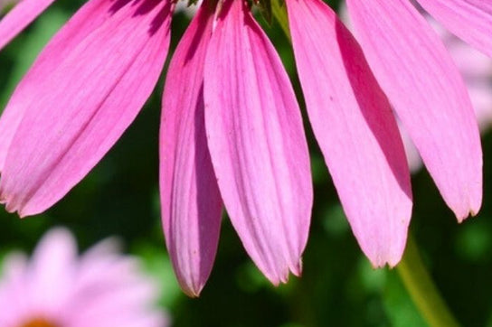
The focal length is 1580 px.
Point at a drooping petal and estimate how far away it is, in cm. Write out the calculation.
Location: (187, 162)
Edges: (193, 294), (203, 2)
Size in the image = sqrt((203 - 193)^2 + (294 - 2)^2) = 292 px
True size ≈ 3.5 cm
Depth = focal length * true size / size in the image = 1580 * 3.5 / 292 = 18.9 cm
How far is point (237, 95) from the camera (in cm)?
18.9
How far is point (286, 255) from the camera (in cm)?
17.9
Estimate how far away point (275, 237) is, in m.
0.179
